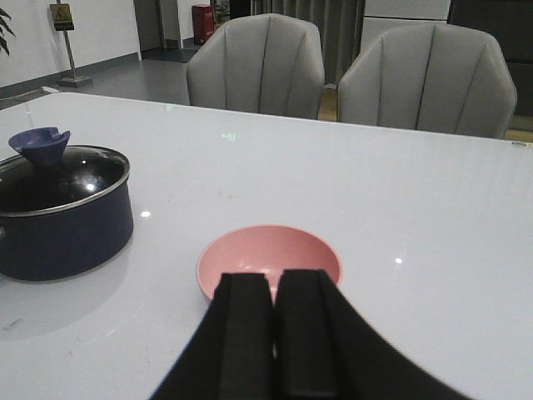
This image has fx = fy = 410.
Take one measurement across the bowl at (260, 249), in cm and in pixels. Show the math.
Actual span ≈ 13.4 cm
Opposite edges: (197, 262), (339, 261)
Apparent span = √((339 − 197)² + (262 − 261)²) = 142 px
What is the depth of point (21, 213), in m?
0.401
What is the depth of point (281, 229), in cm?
44.2
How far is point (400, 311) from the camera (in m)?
0.409
